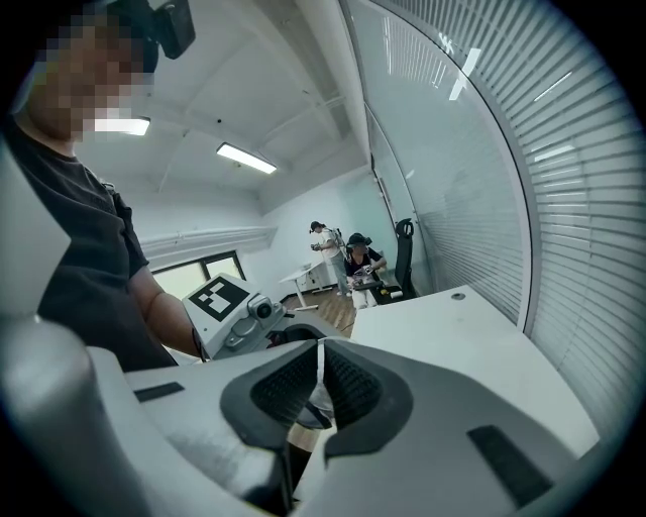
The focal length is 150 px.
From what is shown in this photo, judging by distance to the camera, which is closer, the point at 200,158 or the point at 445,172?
the point at 445,172

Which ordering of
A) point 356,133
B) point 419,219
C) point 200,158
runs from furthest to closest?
point 356,133 → point 200,158 → point 419,219

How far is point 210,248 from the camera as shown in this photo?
2.57 m

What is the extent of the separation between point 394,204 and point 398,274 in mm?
1012

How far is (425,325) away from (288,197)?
3.73 m

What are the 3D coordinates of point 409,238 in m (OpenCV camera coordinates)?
(0.761, -0.229, 1.258)

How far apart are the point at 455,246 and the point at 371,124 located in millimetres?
1481

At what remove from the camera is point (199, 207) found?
226.6 cm

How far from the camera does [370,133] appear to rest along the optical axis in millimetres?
1467

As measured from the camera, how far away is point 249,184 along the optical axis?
3265 mm

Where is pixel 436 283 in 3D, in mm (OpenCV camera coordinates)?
(940, 156, 1112)

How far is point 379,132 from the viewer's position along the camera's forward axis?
1167 mm

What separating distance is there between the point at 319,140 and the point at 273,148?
1036 mm

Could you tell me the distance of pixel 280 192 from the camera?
3522 millimetres

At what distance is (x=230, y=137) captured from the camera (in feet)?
5.58

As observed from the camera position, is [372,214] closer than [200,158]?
No

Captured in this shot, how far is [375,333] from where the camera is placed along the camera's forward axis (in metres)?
0.59
